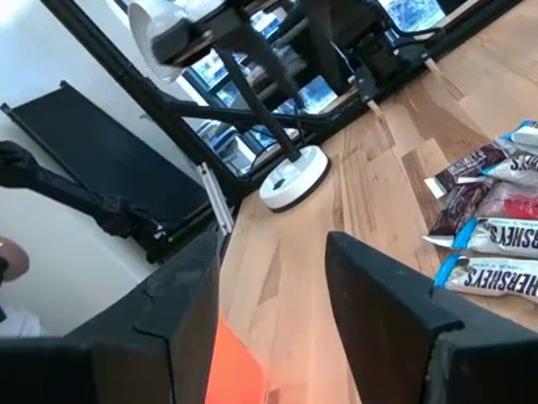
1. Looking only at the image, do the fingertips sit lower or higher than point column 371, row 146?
The fingertips are lower in the image.
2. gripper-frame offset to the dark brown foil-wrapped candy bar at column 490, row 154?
It's 0.213 metres right, 0.057 metres down and 0.266 metres forward in the gripper's frame.
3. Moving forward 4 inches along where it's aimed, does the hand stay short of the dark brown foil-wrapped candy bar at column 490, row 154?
yes
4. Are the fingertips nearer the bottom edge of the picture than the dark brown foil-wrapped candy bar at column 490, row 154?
Yes.
